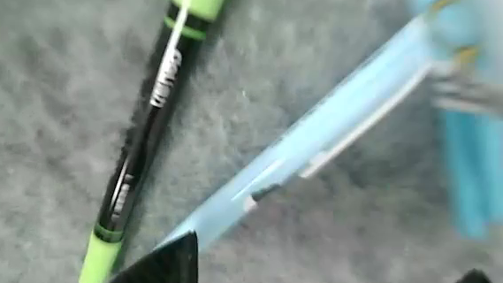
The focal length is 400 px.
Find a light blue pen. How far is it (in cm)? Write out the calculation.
Pixel: (366, 96)
Edges: (199, 242), (426, 43)
Size in pixels = sqrt((426 - 199)**2 + (242 - 43)**2) = 302 px
True size ~ 8.7 cm
Distance from the camera = focal length * true size / size in pixels = 400 * 8.7 / 302 = 11.5 cm
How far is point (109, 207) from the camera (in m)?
0.120
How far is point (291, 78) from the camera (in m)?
0.108
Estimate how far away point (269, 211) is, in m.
0.128
